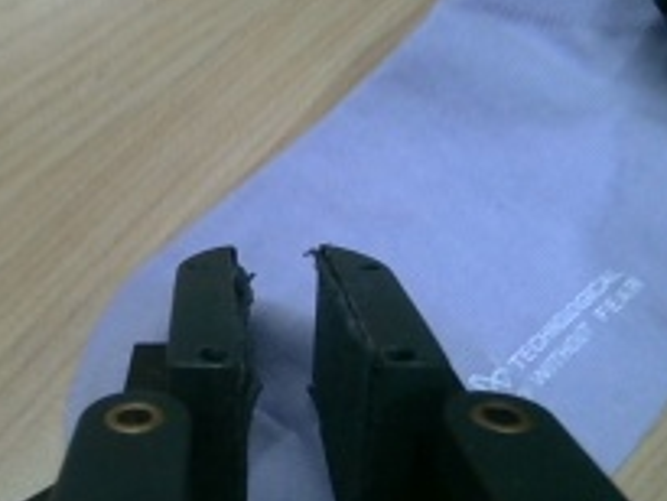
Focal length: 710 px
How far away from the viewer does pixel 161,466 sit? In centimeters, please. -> 6.1 centimeters from the camera.
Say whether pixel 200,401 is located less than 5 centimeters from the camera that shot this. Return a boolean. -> False
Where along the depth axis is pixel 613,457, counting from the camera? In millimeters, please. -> It's 132 millimeters away.
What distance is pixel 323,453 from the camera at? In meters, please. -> About 0.102 meters from the camera.
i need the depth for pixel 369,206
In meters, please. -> I'd estimate 0.147 meters.
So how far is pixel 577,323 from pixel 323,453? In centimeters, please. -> Around 6.4 centimeters, point to point.
